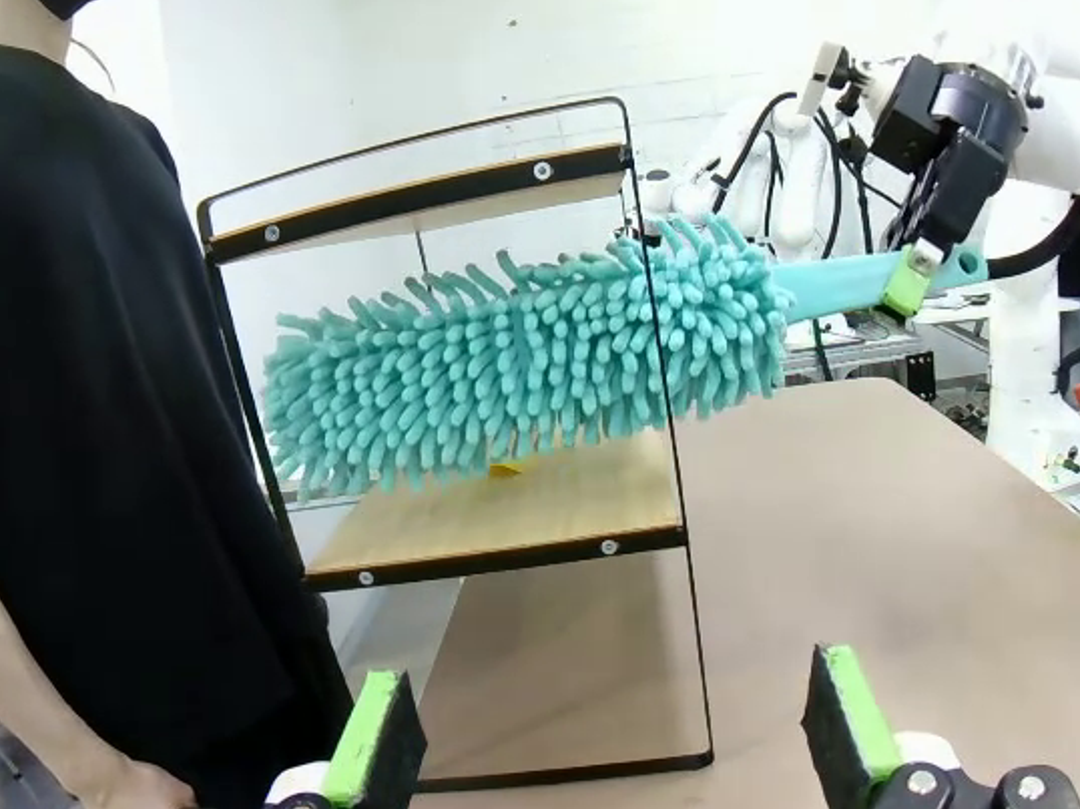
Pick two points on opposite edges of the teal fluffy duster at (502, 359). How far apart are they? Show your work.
Physical span ≈ 27.4 cm
Edges: (266, 419), (780, 289)
Span in the image = √((780 - 266)² + (419 - 289)²) = 530 px
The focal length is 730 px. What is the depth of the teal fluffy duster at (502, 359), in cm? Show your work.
Distance from the camera = focal length · physical span / span in the image = 730 · 27.4 / 530 = 37.7 cm
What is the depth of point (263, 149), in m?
2.164
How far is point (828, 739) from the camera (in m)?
0.117
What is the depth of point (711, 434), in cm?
94.9
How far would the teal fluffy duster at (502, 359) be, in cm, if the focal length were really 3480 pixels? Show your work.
Distance from the camera = focal length · physical span / span in the image = 3480 · 27.4 / 530 = 179.9 cm
